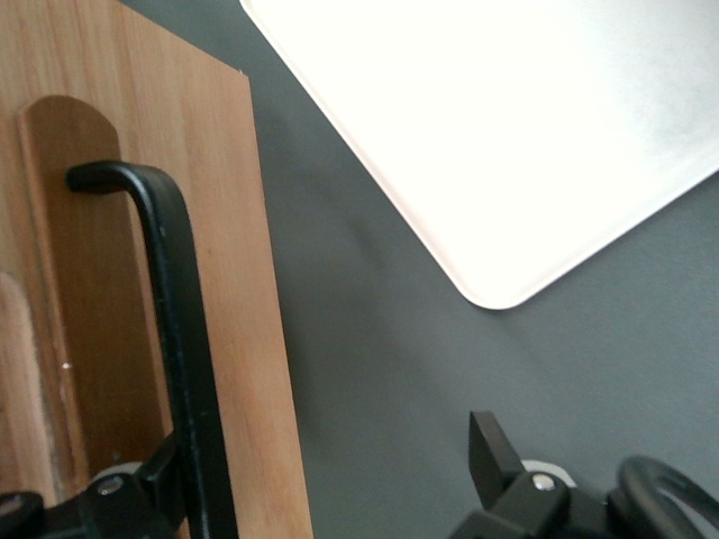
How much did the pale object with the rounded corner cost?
The photo cannot show its price.

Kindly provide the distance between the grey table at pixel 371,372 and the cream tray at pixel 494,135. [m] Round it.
0.22 metres

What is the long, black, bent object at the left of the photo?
A handle.

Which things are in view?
A wooden object with a black handle, a white rounded-corner object, a grey surface and black gripper parts.

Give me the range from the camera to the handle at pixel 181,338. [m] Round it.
0.11 metres

